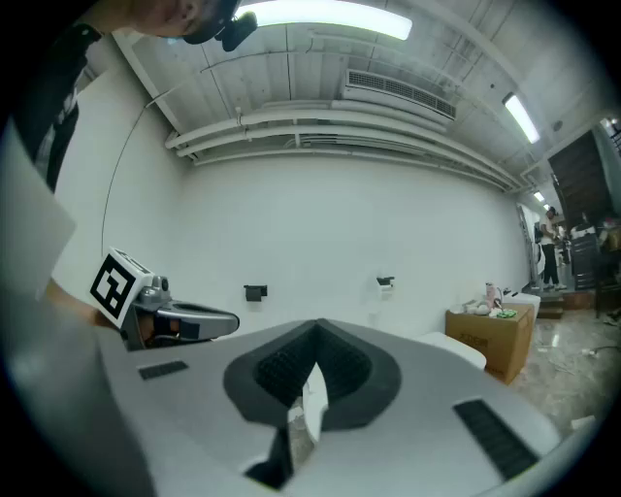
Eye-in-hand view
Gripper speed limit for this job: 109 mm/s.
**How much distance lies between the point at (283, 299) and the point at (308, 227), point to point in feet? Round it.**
2

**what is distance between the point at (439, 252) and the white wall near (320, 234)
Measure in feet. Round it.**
5

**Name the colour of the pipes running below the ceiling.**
White.

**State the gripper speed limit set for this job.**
109 mm/s

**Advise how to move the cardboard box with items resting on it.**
Clear the top first, then lift from below.

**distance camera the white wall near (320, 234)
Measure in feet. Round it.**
5

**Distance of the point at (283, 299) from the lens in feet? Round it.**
4

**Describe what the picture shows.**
A fisheye view from a gripper shows a room with pale walls, overhead pipes and lights, a brown carton with items on top, a second gripper bearing a black-and-white marker, and people at the edges.

